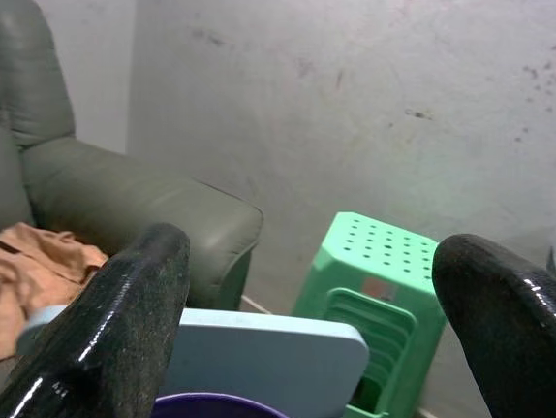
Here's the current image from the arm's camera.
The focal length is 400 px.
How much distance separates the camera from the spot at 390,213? About 1012 mm
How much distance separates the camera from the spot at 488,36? About 839 mm
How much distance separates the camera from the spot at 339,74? About 1011 mm
